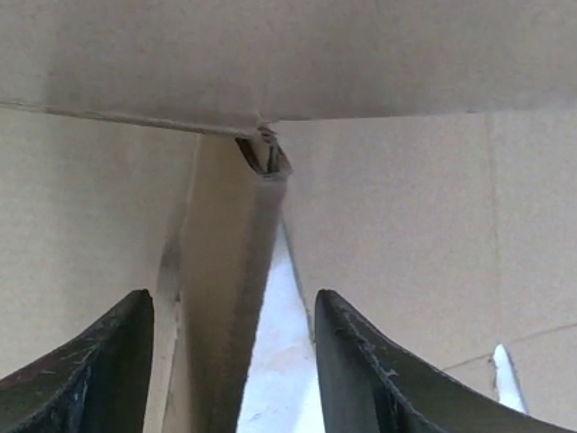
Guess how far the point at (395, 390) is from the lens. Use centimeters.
Around 8.5 centimeters.
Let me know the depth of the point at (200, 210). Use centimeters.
Around 15.1 centimeters.
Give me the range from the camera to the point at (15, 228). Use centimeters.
Around 14.8 centimeters.
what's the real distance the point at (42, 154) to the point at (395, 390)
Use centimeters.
Around 10.1 centimeters.
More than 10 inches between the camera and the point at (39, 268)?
No.
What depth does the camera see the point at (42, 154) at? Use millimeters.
Around 141 millimeters.
